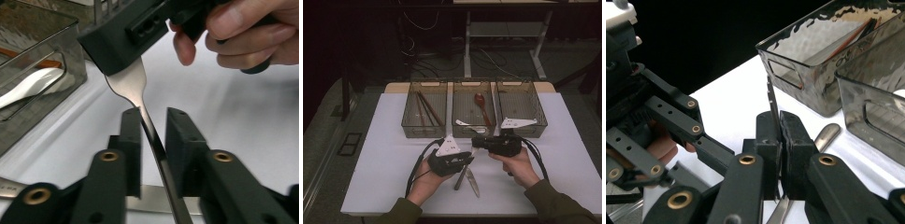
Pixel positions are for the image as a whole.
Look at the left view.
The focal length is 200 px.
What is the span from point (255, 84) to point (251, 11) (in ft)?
0.55

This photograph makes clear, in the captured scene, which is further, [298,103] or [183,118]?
[298,103]

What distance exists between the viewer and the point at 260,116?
9.29 inches

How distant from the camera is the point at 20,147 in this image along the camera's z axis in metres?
0.19

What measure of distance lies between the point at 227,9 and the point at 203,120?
0.407ft

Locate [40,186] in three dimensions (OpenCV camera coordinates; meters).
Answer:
(-0.032, 0.022, 0.058)

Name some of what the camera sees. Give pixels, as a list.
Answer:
- steel fork (143, 112)

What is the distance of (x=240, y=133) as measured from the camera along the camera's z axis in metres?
0.22

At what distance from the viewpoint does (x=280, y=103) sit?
0.823 ft

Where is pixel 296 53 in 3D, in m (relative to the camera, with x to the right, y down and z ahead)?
(0.113, -0.045, 0.163)

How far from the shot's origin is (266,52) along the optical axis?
16.1 centimetres

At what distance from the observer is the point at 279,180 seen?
0.615ft

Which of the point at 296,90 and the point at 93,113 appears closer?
the point at 93,113

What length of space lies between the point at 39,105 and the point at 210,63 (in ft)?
0.75

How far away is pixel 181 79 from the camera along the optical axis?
26.8cm

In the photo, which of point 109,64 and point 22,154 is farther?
point 22,154

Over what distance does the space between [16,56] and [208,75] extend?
223mm

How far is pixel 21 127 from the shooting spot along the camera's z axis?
0.610 feet
